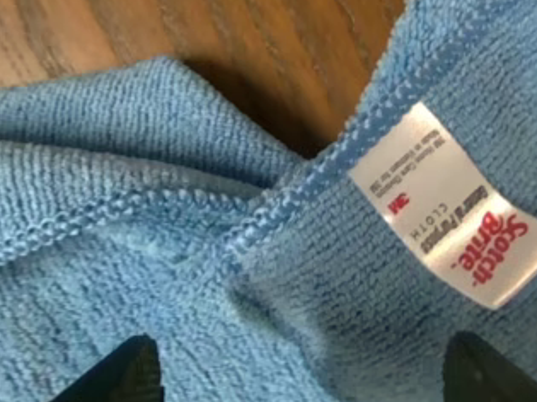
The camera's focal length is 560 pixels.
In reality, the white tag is 2.3 centimeters wide.
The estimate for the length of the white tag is 4.4 centimeters.
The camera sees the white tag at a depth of 12.1 centimeters.
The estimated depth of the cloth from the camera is 11.1 centimeters.
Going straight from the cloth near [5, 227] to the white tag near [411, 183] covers 8.5 centimeters.
